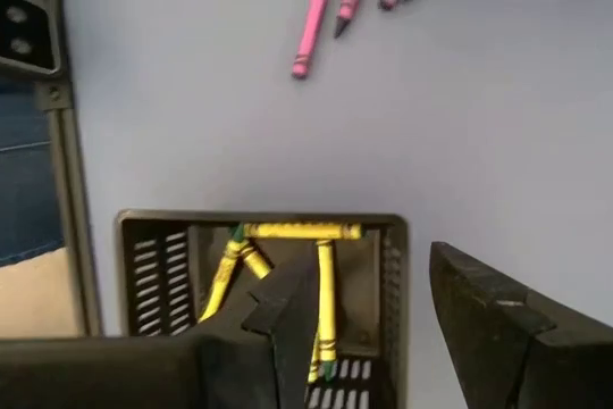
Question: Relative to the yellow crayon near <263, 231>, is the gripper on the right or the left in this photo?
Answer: right

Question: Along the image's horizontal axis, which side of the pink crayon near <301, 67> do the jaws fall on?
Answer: right

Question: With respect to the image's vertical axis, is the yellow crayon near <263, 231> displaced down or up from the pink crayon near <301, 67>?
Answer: down

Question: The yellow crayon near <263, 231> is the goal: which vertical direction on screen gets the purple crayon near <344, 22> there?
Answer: down

